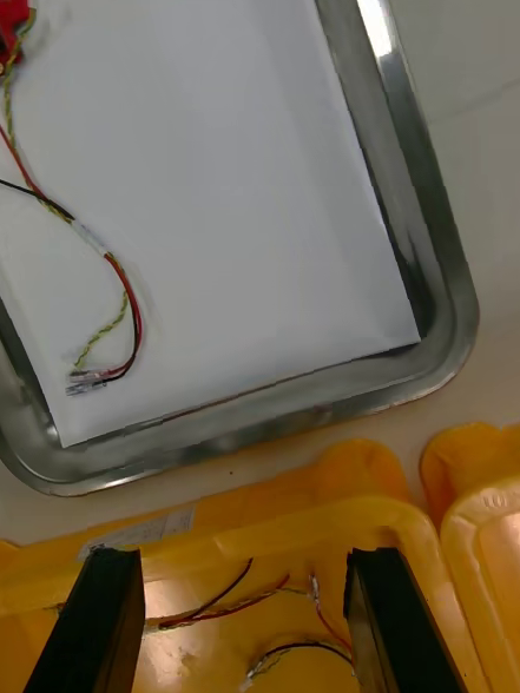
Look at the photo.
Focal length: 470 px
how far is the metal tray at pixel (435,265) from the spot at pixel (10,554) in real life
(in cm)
They're about 31.2 centimeters apart.

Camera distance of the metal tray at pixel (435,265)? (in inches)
The camera is 8.0 inches from the metal tray at pixel (435,265).

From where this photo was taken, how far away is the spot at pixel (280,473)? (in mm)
It's 273 millimeters away.

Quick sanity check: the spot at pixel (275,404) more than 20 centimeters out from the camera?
Yes

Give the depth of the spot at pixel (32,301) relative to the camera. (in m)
The depth is 0.258 meters.

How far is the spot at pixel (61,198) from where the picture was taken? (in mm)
About 240 millimeters.

